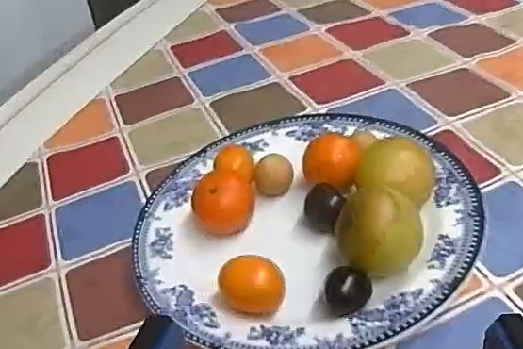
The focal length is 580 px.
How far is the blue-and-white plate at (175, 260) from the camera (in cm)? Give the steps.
True span ≈ 21.4 cm
Opposite edges: (134, 271), (483, 205)
Span in the image = √((483 - 134)² + (271 - 205)²) = 355 px
Depth = focal length × true span / span in the image = 580 × 21.4 / 355 = 35.0 cm
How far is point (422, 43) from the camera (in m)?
0.560
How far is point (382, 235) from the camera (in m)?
0.299
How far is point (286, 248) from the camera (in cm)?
34.9
